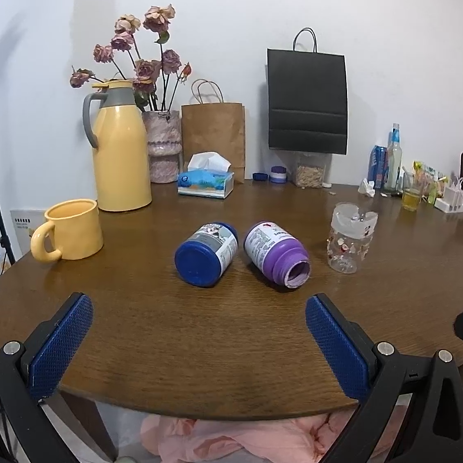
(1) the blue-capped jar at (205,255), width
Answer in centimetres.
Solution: approximately 6.1 cm
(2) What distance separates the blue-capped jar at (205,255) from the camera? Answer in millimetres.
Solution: approximately 298 mm
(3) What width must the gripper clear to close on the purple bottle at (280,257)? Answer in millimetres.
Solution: approximately 60 mm
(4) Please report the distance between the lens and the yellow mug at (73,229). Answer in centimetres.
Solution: approximately 36.2 cm
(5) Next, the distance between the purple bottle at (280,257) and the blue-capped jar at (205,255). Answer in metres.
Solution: approximately 0.091 m
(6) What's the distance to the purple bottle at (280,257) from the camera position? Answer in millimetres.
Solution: approximately 290 mm
